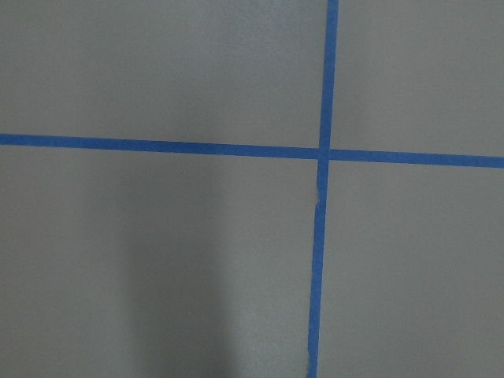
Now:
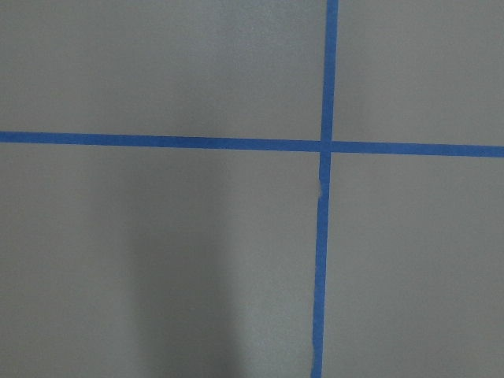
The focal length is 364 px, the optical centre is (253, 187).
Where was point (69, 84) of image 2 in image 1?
[70, 88]
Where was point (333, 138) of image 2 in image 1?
[331, 146]
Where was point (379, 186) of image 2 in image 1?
[375, 194]
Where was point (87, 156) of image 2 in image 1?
[87, 160]
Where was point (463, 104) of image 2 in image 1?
[459, 114]
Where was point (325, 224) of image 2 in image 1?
[322, 230]
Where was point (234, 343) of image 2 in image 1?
[230, 348]
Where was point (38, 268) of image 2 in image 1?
[36, 271]
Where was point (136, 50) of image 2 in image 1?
[137, 55]
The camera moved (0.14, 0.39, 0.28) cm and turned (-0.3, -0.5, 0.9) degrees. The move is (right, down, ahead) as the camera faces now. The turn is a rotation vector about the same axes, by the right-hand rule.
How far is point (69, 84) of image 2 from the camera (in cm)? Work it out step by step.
In image 1: (70, 88)
Lens distortion: small
Corrected for the turn = (70, 88) rotated by (0.3, 0.5, -0.9) degrees = (72, 89)
Disparity in y = 89 - 84 = 5 px, too small to triangulate
Estimated depth ~ 33.0 cm
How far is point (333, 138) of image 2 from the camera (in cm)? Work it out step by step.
In image 1: (331, 146)
Lens distortion: small
Corrected for the turn = (331, 146) rotated by (0.3, 0.5, -0.9) degrees = (334, 143)
Disparity in y = 143 - 138 = 5 px, too small to triangulate
Estimated depth ~ 32.6 cm
